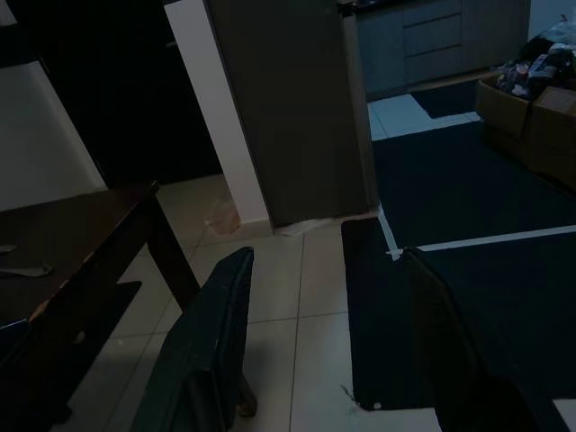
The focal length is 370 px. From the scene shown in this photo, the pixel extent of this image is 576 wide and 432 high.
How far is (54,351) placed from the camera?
1.324ft

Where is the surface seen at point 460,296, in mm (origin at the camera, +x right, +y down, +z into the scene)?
(38, 19, 82)

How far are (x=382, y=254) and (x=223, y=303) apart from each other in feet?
4.234

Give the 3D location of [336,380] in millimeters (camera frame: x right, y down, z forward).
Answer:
(121, 430, 938)

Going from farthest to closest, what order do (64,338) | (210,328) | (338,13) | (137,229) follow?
(338,13) → (137,229) → (64,338) → (210,328)

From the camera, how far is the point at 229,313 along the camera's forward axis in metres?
0.080

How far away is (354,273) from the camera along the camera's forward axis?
126.8 cm

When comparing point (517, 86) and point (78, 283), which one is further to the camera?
point (517, 86)

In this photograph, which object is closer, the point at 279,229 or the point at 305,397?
the point at 305,397

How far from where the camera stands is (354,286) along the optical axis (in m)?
1.212

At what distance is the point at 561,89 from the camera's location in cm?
134.6

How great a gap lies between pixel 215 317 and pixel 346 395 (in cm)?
93.9

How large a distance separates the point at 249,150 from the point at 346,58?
1.600 feet

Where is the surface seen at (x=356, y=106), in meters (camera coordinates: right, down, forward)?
(0.248, -0.383, 1.343)

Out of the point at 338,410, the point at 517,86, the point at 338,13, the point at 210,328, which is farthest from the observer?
the point at 517,86

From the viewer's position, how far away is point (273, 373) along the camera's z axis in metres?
0.997

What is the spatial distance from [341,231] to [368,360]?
609 millimetres

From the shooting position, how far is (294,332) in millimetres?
1100

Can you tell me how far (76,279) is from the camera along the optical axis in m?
0.440

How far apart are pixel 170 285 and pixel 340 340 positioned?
21.61 inches

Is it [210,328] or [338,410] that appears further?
[338,410]

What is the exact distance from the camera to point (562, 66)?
4.575 ft
